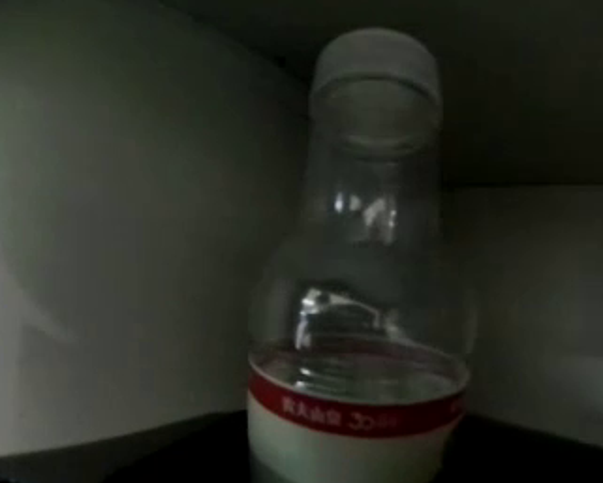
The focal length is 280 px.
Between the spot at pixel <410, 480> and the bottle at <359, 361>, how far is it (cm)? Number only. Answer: 3.4
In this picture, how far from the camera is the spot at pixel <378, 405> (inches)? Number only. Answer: 2.0
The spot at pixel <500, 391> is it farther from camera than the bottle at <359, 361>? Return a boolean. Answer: True
